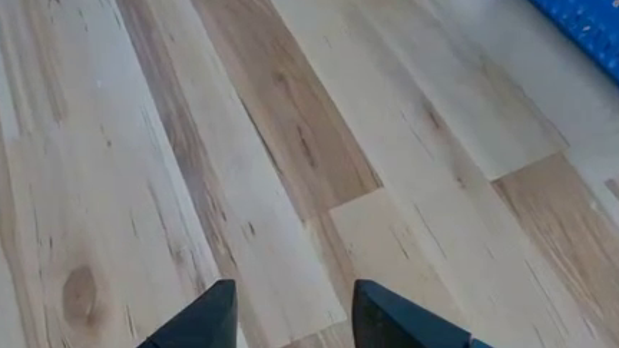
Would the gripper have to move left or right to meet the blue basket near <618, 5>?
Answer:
right
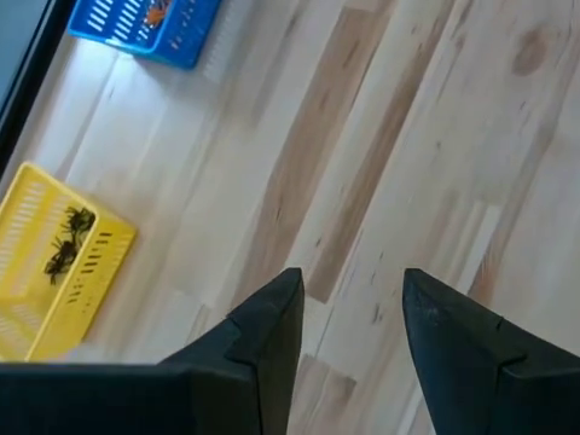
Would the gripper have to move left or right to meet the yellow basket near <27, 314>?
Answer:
left
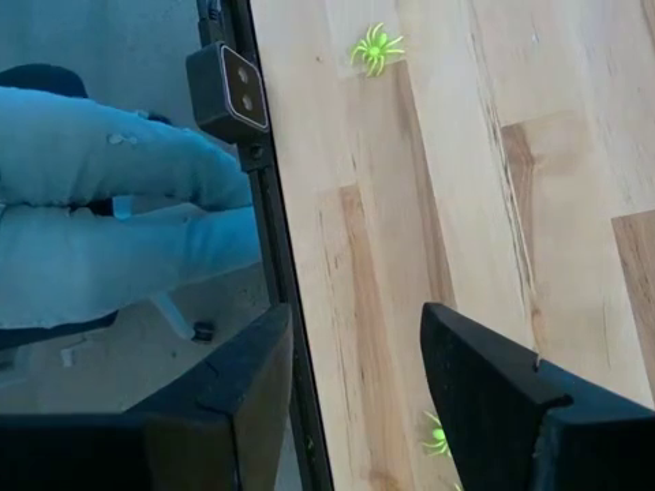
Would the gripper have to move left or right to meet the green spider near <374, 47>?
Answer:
right
